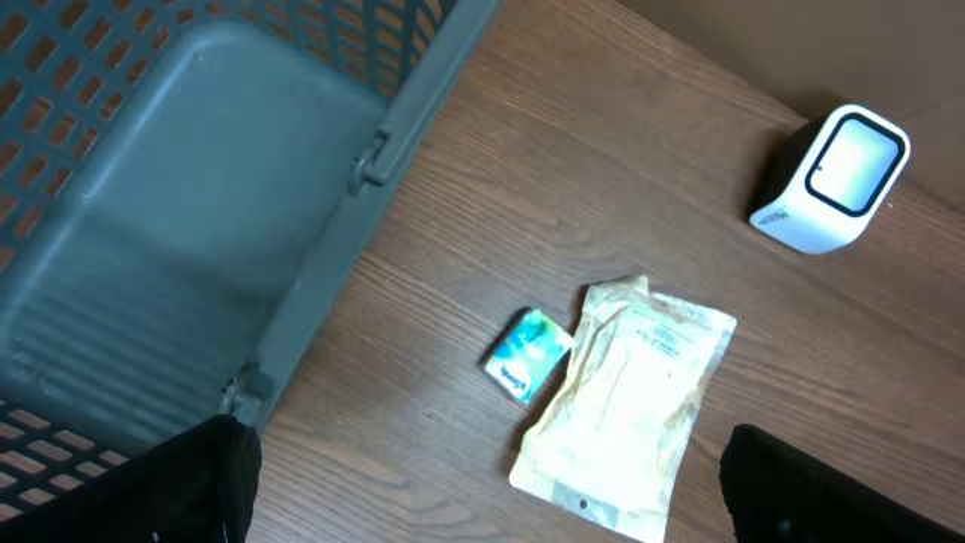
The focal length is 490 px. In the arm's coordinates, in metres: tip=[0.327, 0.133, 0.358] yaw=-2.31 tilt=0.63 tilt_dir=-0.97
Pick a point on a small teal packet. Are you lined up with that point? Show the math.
Small teal packet: at (534, 346)
Going straight down, the gripper lands at: (416, 368)
Offset right in the picture ≈ 0.103 m
Offset up in the picture ≈ 0.022 m
Picture right, in the arm's axes = (cos(yaw), sin(yaw)) = (cos(-2.31), sin(-2.31)) = (-0.674, -0.739)
Picture up, in the arm's axes = (-sin(yaw), cos(yaw)) = (0.739, -0.674)
Move = offset right × picture right + offset up × picture up = 0.103 × (-0.674, -0.739) + 0.022 × (0.739, -0.674) = (-0.053, -0.091) m
Target = tip + move = (0.327, 0.133) + (-0.053, -0.091) = (0.274, 0.042) m
Distance to move = √((-0.053)² + (-0.091)²) = 0.105 m
Lined up (within 0.02 m)? 0.105 ≥ 0.02, so no
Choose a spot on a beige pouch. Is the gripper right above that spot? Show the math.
Beige pouch: at (605, 444)
Going straight down, the gripper lands at: (416, 368)
Offset right in the picture ≈ 0.168 m
Offset up in the picture ≈ -0.064 m
Picture right, in the arm's axes = (cos(yaw), sin(yaw)) = (cos(-2.31), sin(-2.31)) = (-0.674, -0.739)
Picture up, in the arm's axes = (-sin(yaw), cos(yaw)) = (0.739, -0.674)
Move = offset right × picture right + offset up × picture up = 0.168 × (-0.674, -0.739) + (-0.064) × (0.739, -0.674) = (-0.161, -0.081) m
Target = tip + move = (0.327, 0.133) + (-0.161, -0.081) = (0.166, 0.052) m
Distance to move = √((-0.161)² + (-0.081)²) = 0.180 m
Lined up (within 0.02 m)? 0.180 ≥ 0.02, so no
